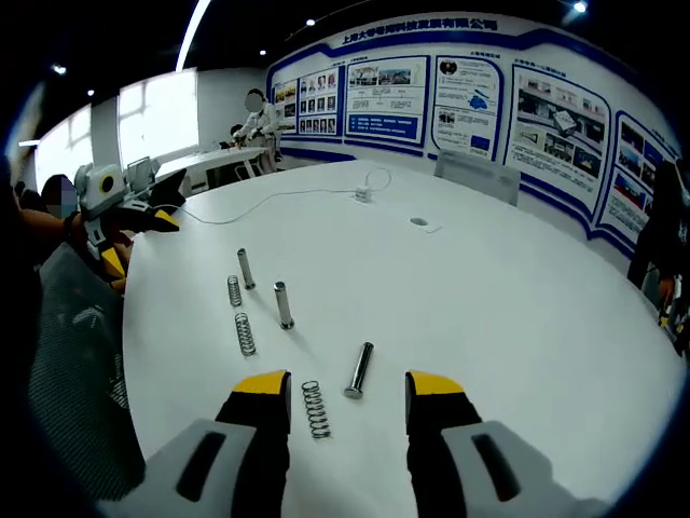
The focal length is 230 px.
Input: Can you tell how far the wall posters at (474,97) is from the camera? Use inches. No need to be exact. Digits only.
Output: 53
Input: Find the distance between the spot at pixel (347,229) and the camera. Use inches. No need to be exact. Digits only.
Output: 17
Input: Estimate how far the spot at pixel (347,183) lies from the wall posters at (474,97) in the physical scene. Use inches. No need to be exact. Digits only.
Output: 69
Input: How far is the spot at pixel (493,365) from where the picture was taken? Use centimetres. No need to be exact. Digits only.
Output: 20
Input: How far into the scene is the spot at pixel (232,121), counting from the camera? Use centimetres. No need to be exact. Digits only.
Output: 328
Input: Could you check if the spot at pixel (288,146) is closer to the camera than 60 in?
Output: no
